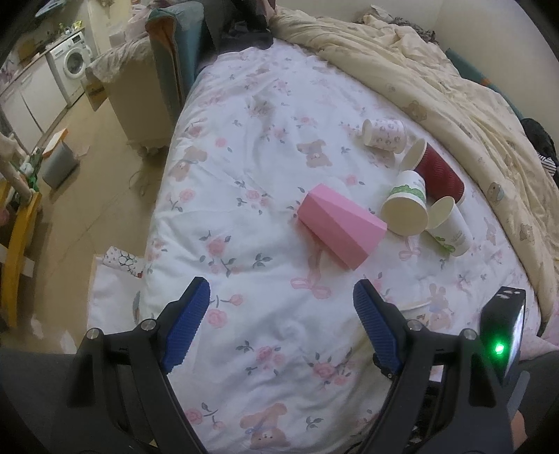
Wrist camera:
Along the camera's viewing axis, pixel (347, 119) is 38.8 centimetres out.
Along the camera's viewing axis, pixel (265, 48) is 53.0 centimetres out.
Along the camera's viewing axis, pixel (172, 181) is 25.6 centimetres out.
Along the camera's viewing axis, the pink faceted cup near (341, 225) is 21.7 centimetres out.
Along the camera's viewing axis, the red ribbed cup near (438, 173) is 27.8 centimetres out.
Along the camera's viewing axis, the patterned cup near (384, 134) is 32.3 centimetres out.
